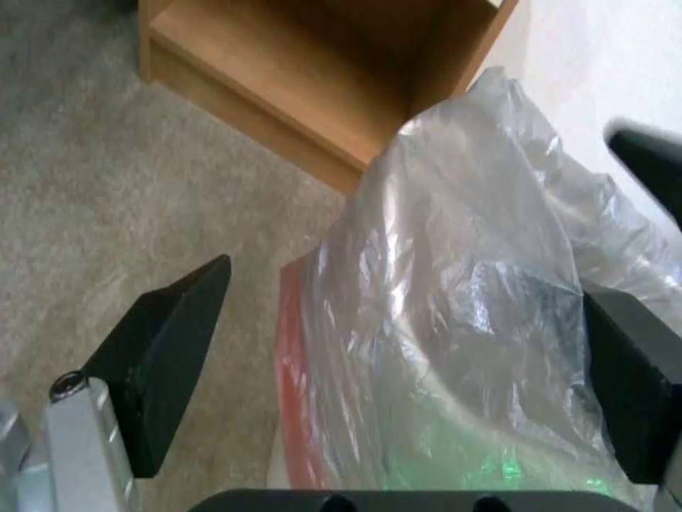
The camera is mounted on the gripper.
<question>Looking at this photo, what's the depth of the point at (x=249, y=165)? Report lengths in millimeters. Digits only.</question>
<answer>498</answer>
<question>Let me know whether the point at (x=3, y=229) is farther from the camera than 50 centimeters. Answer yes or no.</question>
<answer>No</answer>
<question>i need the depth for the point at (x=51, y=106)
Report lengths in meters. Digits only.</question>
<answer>0.415</answer>
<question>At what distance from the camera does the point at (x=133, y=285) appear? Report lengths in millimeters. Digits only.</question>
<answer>372</answer>
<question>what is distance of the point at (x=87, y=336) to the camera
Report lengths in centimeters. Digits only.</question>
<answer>33.7</answer>
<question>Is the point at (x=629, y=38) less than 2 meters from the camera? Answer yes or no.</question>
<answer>Yes</answer>
